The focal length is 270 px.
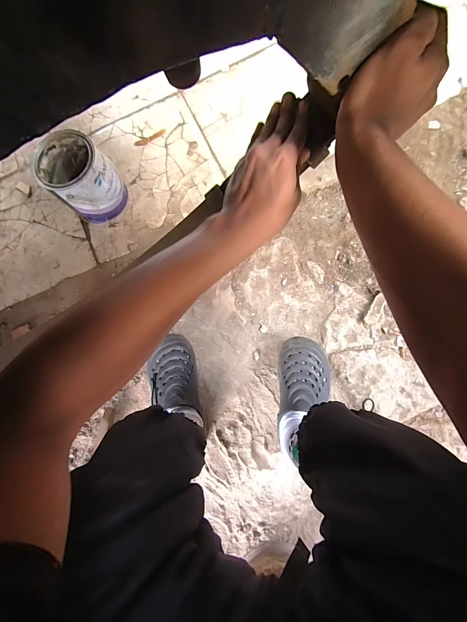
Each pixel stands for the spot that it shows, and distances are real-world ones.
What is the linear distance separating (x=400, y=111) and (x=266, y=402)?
55.1 centimetres

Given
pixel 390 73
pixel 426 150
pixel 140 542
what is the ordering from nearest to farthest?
1. pixel 140 542
2. pixel 390 73
3. pixel 426 150

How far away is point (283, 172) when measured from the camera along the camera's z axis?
272 mm

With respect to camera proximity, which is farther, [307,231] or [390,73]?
[307,231]

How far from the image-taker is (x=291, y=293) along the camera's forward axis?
63.6 cm

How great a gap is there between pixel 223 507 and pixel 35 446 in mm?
539

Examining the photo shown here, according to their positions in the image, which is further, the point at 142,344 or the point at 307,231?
the point at 307,231

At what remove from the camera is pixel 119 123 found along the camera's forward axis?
29.43 inches

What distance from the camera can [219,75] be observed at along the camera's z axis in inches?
29.29

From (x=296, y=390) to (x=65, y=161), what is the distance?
737mm

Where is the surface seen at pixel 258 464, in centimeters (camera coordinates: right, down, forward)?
(5.5, 33.6, 59.5)

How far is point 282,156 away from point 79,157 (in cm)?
59.9

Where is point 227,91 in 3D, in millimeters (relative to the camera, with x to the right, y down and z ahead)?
(-17, -597, 737)

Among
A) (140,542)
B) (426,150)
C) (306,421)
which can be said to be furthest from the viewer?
(426,150)

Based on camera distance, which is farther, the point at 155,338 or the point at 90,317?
the point at 155,338

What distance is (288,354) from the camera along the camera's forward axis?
576mm

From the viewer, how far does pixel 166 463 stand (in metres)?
0.315

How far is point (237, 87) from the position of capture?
2.405 feet

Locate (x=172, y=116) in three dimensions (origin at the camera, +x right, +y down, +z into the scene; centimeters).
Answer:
(-16.5, -52.7, 73.6)

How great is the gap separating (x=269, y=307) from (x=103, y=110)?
2.326 ft

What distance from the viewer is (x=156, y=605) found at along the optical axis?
16.9 cm

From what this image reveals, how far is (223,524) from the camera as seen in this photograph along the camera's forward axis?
0.579 meters

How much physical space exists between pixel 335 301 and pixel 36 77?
60.8 centimetres
